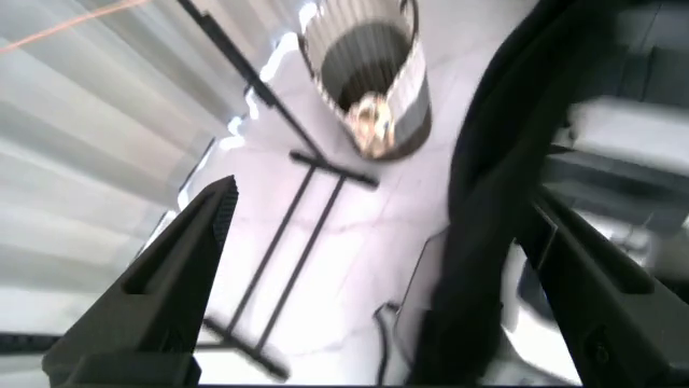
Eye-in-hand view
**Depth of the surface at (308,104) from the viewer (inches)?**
60.7 inches.

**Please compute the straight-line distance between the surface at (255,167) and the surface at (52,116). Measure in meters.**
0.697 meters.

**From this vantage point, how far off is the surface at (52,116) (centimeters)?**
110.2 centimeters.

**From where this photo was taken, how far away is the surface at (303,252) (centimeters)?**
126.5 centimeters.

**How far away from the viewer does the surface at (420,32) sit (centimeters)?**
147.6 centimeters.

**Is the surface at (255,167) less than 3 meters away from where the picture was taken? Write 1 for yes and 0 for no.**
1

